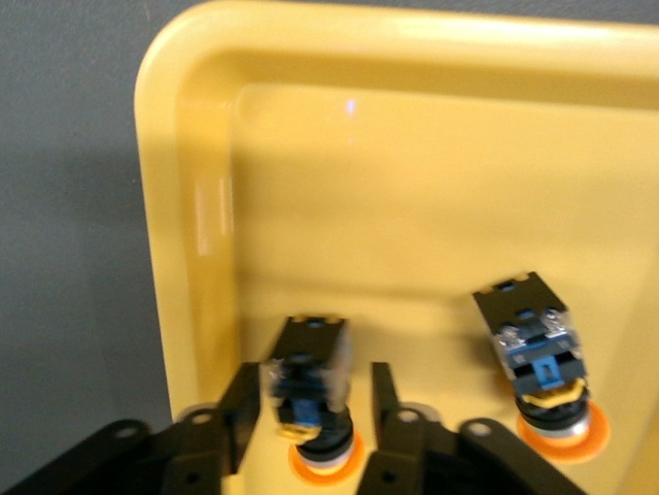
Of point (307,254) and point (333,38), which is a longer way from the camera? point (307,254)
Depth to point (107,157), please. Measure in meters. 0.175
Which is farther away in this picture, point (597,116) or point (393,442)? point (597,116)
Is the gap between the camera and point (308,177) smaller than 0.075 m? (Y/N) N
Need depth of point (367,327) from the camera. Measure in meters. 0.196
Please give distance of point (597,116) from point (307,254). Measure in meters. 0.132
Kindly provide the distance between point (107,157) and point (333,38). Measure in meters. 0.113
